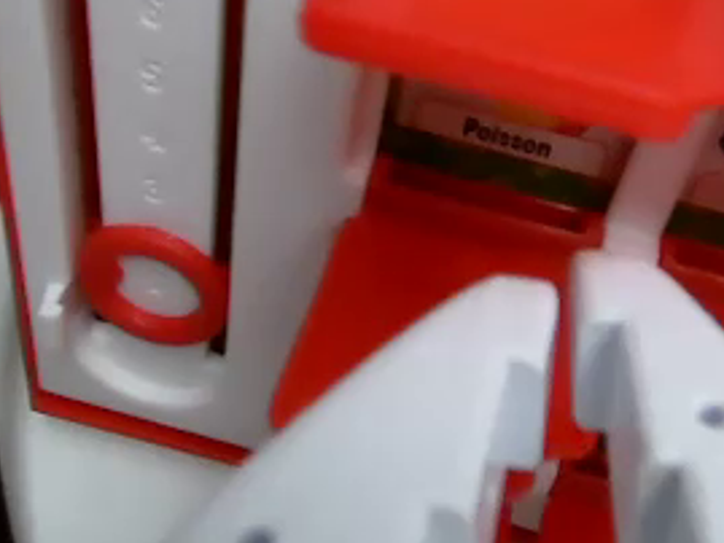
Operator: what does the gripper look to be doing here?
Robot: Handling flaps on a board game
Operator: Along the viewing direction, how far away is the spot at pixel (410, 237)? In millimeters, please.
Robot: 96mm.
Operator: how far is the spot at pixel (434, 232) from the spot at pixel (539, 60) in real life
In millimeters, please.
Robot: 47mm.
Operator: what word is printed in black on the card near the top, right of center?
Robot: Poisson
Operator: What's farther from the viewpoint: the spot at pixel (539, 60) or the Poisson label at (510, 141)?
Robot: The Poisson label at (510, 141).
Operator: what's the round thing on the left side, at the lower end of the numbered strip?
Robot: It's a red plastic ring.
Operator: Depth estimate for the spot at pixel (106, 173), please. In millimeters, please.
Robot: 108mm.
